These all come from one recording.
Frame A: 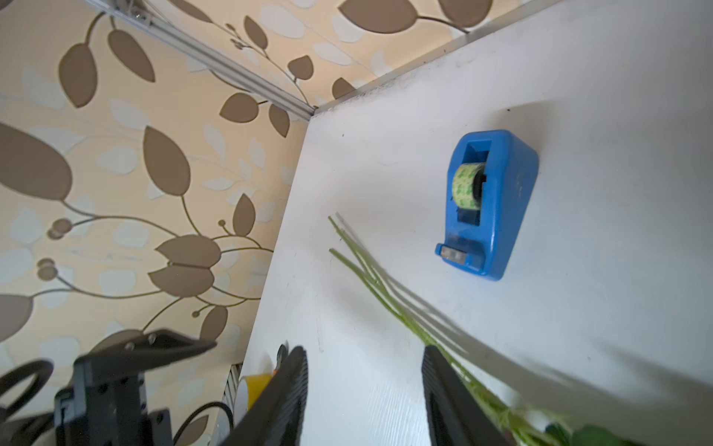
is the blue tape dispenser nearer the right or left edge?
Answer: right
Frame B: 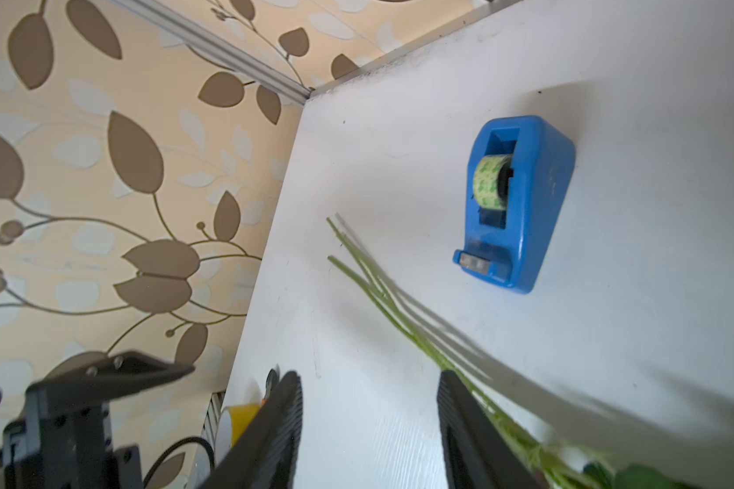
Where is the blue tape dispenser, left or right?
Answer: right
